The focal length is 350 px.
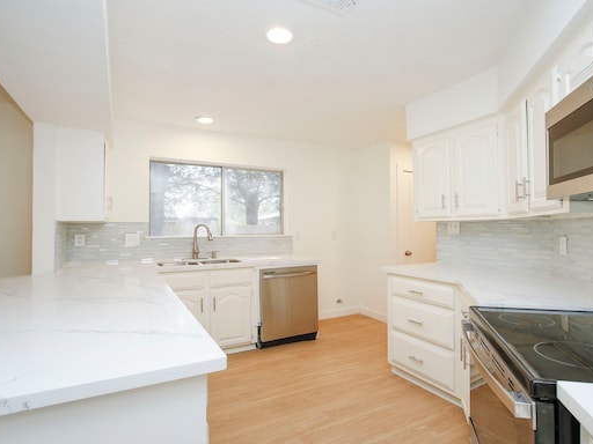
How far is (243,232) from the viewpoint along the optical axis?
421cm

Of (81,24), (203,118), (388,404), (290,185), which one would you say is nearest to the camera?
(81,24)

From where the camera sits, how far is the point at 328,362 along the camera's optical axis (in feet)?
9.98

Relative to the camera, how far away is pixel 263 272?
3.47m

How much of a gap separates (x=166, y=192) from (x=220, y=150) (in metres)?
0.75

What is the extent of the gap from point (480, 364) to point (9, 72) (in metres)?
2.44

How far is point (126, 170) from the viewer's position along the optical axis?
360 cm

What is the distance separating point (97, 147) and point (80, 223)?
3.25ft

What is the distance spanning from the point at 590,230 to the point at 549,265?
476 mm

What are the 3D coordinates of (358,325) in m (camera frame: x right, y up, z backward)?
(0.76, -1.25, -4.15)

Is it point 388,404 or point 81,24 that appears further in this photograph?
point 388,404

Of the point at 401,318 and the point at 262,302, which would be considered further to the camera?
the point at 262,302

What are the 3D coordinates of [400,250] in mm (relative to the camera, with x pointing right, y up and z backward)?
(1290, -352, -4203)

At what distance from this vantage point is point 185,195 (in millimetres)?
3964

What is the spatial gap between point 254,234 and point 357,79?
7.54ft

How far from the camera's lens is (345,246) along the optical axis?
4808mm

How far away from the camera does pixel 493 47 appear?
2.05 meters

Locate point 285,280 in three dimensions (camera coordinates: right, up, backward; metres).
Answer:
(-0.10, -0.59, -3.53)

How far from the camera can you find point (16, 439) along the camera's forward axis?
2.58 feet

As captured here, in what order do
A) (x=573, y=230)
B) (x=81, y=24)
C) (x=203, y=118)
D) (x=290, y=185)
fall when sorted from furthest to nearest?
(x=290, y=185) > (x=203, y=118) > (x=573, y=230) > (x=81, y=24)

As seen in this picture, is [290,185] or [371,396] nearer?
[371,396]

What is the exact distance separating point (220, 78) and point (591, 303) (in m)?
2.58

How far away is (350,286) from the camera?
478 cm
